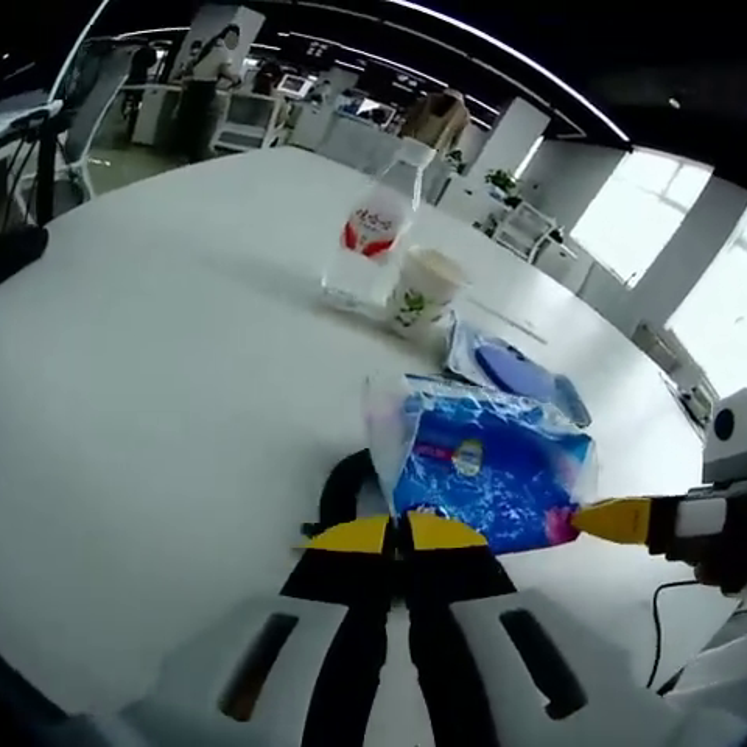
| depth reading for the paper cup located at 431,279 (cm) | 28.6 |
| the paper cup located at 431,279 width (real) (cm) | 5.5 |
